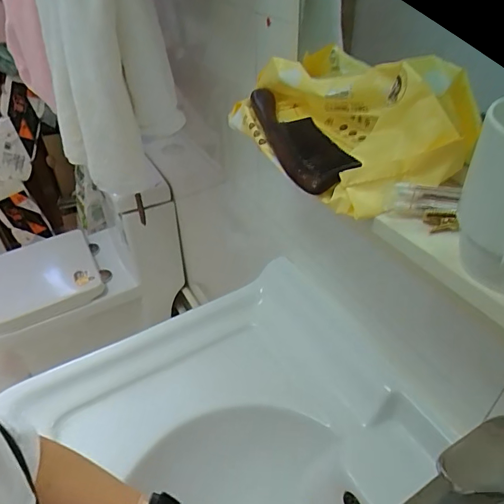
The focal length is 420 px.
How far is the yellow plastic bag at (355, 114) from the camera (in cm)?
38.8
